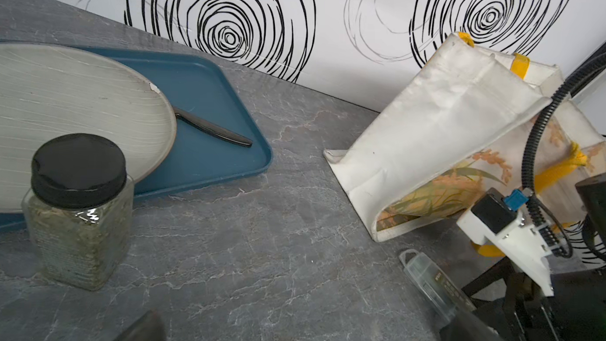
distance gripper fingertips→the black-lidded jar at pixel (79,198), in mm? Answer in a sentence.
The Euclidean distance from the gripper fingertips to the black-lidded jar at pixel (79,198) is 137 mm.
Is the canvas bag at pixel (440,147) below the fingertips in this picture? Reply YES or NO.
NO.
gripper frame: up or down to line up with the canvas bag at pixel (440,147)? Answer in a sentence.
In the gripper's frame, the vertical direction toward the canvas bag at pixel (440,147) is down.
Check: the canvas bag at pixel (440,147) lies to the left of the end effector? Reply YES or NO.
NO
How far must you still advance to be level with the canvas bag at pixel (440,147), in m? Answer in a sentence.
Only counting the approach direction, the canvas bag at pixel (440,147) is forward of the fingertip plane by 0.229 m.
